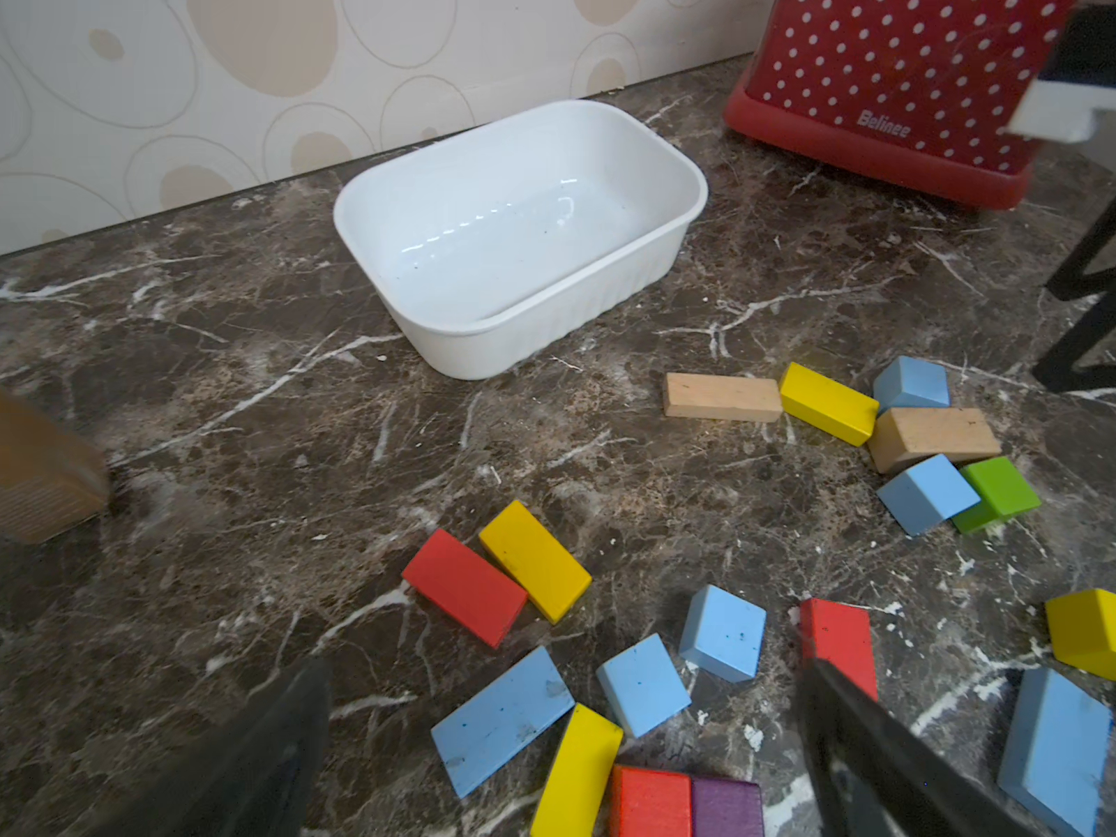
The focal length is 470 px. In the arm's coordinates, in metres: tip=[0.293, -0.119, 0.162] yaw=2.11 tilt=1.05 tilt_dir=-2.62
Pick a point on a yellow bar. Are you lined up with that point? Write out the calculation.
Yellow bar: at (579, 774)
Going straight down, the gripper lands at: (554, 717)
Gap right in the picture ≈ 0.012 m
Gap up in the picture ≈ -0.020 m
Picture right, in the arm's axes = (cos(yaw), sin(yaw)) = (cos(2.11), sin(2.11)) = (-0.513, 0.858)
Picture up, in the arm's axes = (-sin(yaw), cos(yaw)) = (-0.858, -0.513)
Move = gap right × picture right + gap up × picture up = 0.012 × (-0.513, 0.858) + (-0.020) × (-0.858, -0.513) = (0.011, 0.021) m
Goal = tip + move = (0.293, -0.119) + (0.011, 0.021) = (0.304, -0.098) m
Distance to move = √(0.011² + 0.021²) = 0.024 m
Lined up (within 0.02 m)? 0.024 ≥ 0.02, so no
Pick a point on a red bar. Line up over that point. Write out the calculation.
Red bar: at (450, 573)
Going straight down, the gripper lands at: (554, 717)
Gap right in the picture ≈ -0.055 m
Gap up in the picture ≈ 0.060 m
Picture right, in the arm's axes = (cos(yaw), sin(yaw)) = (cos(2.11), sin(2.11)) = (-0.513, 0.858)
Picture up, in the arm's axes = (-sin(yaw), cos(yaw)) = (-0.858, -0.513)
Move = gap right × picture right + gap up × picture up = -0.055 × (-0.513, 0.858) + 0.060 × (-0.858, -0.513) = (-0.023, -0.078) m
Goal = tip + move = (0.293, -0.119) + (-0.023, -0.078) = (0.270, -0.197) m
Distance to move = √((-0.023)² + (-0.078)²) = 0.081 m
Lined up before moving (within 0.02 m)? 0.081 ≥ 0.02, so no
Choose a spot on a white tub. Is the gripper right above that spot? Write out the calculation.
White tub: at (506, 231)
Going straight down, the gripper lands at: (554, 717)
Gap right in the picture ≈ -0.044 m
Gap up in the picture ≈ 0.326 m
Picture right, in the arm's axes = (cos(yaw), sin(yaw)) = (cos(2.11), sin(2.11)) = (-0.513, 0.858)
Picture up, in the arm's axes = (-sin(yaw), cos(yaw)) = (-0.858, -0.513)
Move = gap right × picture right + gap up × picture up = -0.044 × (-0.513, 0.858) + 0.326 × (-0.858, -0.513) = (-0.257, -0.205) m
Goal = tip + move = (0.293, -0.119) + (-0.257, -0.205) = (0.036, -0.324) m
Distance to move = √((-0.257)² + (-0.205)²) = 0.329 m
Lined up (within 0.02 m)? 0.329 ≥ 0.02, so no
